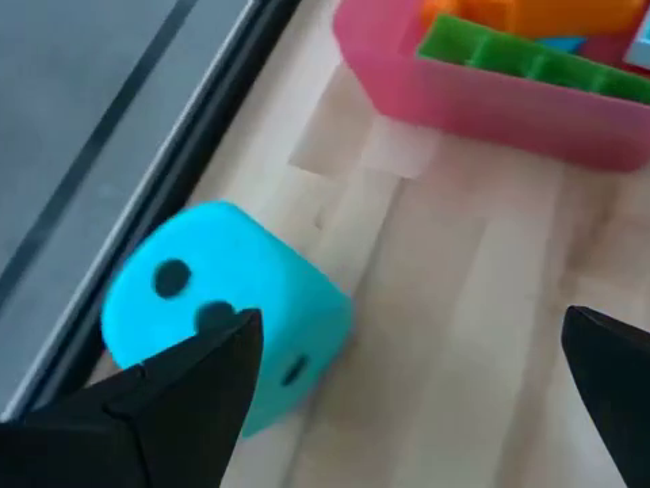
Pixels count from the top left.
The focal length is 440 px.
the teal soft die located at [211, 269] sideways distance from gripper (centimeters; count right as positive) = -8
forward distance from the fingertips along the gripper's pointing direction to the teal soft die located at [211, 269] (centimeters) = 7
